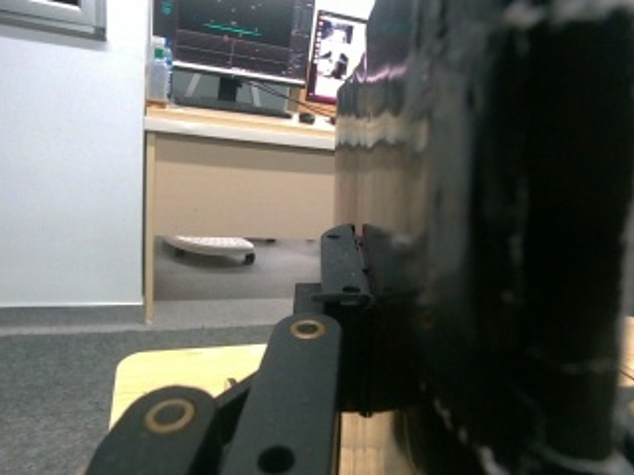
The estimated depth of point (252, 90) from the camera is 177 cm.
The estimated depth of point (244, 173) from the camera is 147 cm.
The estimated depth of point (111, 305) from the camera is 148 cm.
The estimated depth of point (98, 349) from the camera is 137 cm.
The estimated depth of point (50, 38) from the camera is 116 cm.
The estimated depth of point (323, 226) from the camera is 164 cm.
